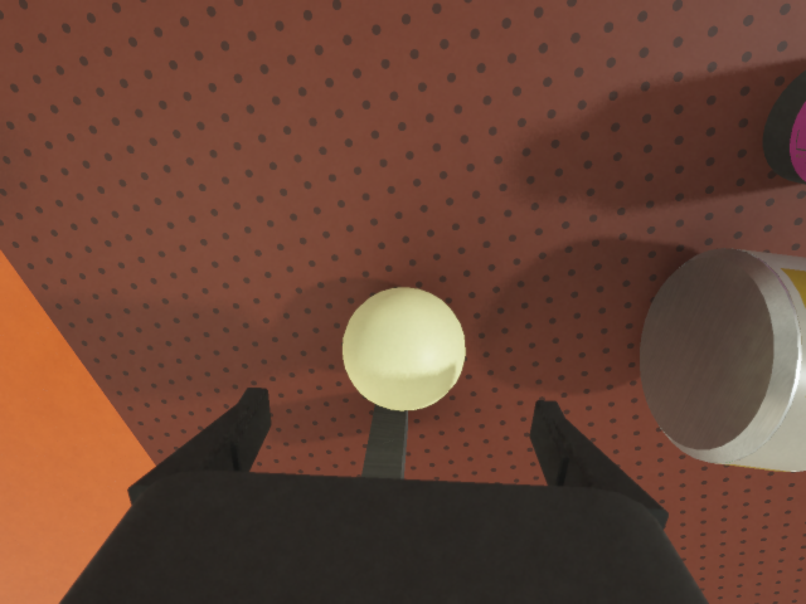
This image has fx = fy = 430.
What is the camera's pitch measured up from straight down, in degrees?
About 26°

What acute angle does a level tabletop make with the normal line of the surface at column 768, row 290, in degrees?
About 17°

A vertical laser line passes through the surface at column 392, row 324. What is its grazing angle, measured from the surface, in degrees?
About 37°

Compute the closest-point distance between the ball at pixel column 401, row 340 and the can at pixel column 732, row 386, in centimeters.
About 8.8 cm

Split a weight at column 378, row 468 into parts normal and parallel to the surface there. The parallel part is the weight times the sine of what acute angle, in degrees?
About 90°

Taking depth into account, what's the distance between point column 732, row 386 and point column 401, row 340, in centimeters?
About 12.0 cm

